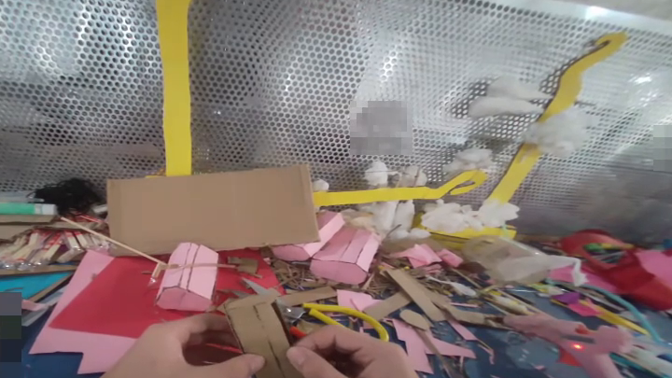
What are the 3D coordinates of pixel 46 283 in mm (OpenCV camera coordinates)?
(-351, 144, 259)

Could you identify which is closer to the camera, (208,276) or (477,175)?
(208,276)

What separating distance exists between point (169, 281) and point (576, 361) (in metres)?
0.474

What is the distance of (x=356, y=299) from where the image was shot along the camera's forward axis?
0.403m

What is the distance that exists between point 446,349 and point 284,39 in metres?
0.583

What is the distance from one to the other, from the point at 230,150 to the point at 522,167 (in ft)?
1.736

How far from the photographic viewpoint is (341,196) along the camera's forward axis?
22.87 inches

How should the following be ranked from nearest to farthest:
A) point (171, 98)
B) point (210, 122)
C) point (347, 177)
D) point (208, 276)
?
point (208, 276), point (171, 98), point (210, 122), point (347, 177)

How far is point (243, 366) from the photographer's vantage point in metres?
0.178

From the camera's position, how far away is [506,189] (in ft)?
2.235

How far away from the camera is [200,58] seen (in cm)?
45.2

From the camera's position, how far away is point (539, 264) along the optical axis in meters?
0.549

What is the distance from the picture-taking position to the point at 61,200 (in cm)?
42.8

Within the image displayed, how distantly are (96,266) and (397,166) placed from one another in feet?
1.818

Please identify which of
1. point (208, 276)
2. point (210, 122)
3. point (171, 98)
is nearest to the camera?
point (208, 276)

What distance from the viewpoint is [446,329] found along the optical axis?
1.309 feet

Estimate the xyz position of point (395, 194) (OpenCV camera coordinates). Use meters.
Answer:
(0.103, 0.018, 0.619)

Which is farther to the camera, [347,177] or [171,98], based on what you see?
[347,177]

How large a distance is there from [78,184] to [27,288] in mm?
286

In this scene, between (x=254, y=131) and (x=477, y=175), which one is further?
(x=477, y=175)

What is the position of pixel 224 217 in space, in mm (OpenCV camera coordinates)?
(-167, 53, 425)

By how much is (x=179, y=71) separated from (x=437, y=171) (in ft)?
1.621

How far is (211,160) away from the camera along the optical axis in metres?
0.513
